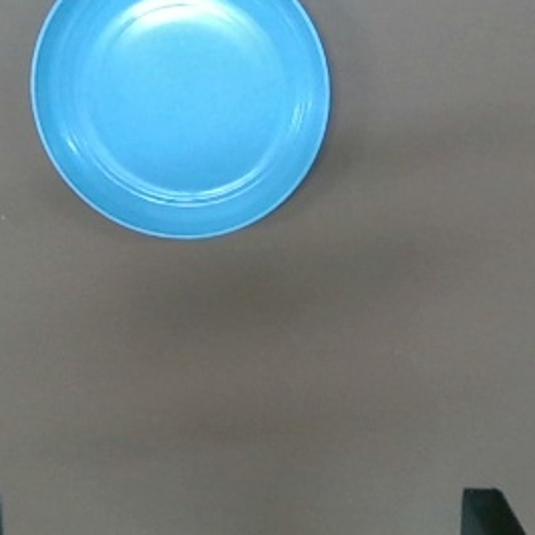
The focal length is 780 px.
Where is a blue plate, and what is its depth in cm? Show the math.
Pixel: (182, 87)
Endpoints: (33, 90), (328, 90)
Size in pixels = 328 - 33 = 295 px
Real size: about 19.7 cm
Distance from the camera = focal length * real size / size in pixels = 780 * 19.7 / 295 = 52.1 cm
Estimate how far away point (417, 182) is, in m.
0.56
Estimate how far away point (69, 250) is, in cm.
57.0
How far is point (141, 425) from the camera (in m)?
0.61
